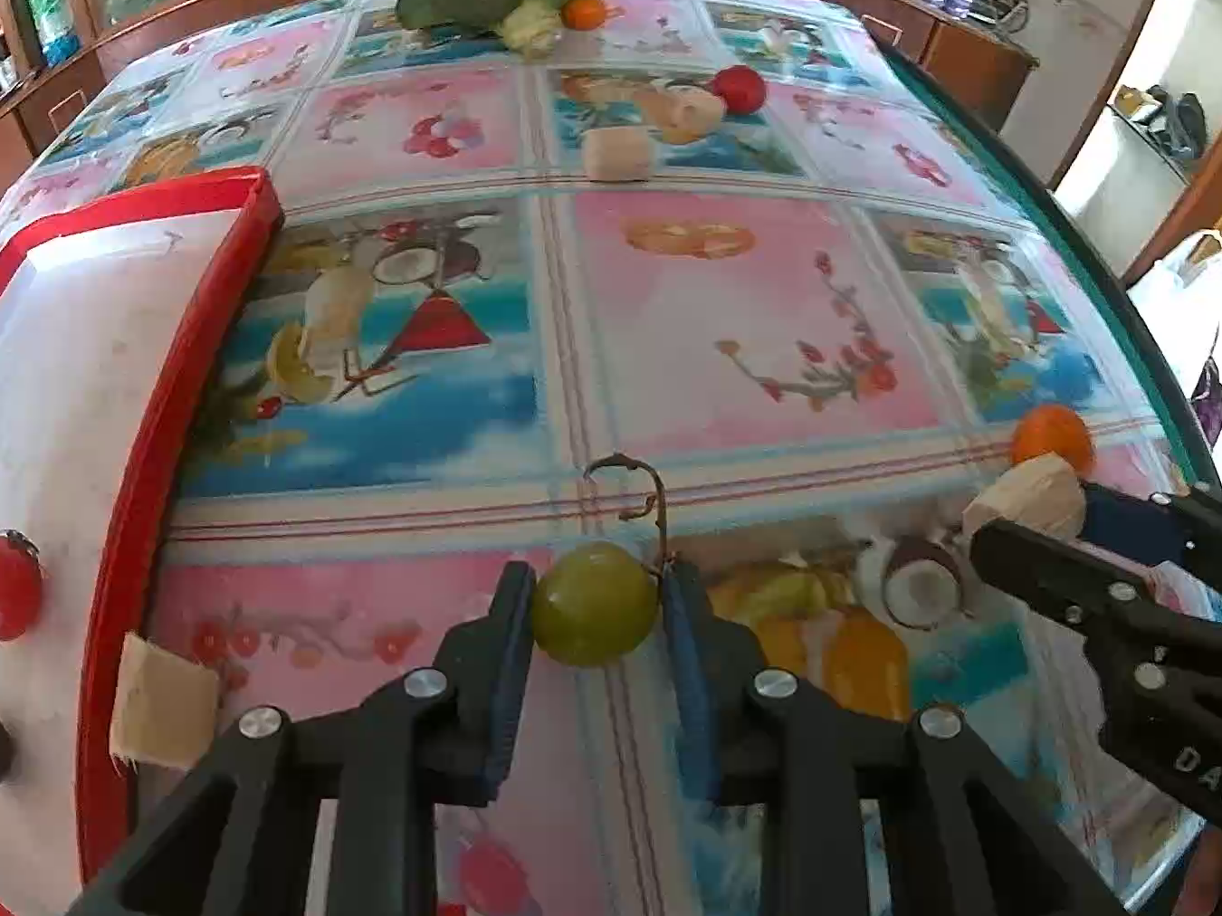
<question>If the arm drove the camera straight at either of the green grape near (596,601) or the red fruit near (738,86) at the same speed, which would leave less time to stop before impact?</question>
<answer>the green grape</answer>
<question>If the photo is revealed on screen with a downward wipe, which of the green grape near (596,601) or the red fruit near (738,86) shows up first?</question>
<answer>the red fruit</answer>
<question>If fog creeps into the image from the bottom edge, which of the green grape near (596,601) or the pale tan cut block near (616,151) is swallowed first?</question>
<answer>the green grape</answer>
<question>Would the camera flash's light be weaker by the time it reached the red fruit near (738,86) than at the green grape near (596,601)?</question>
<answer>yes</answer>
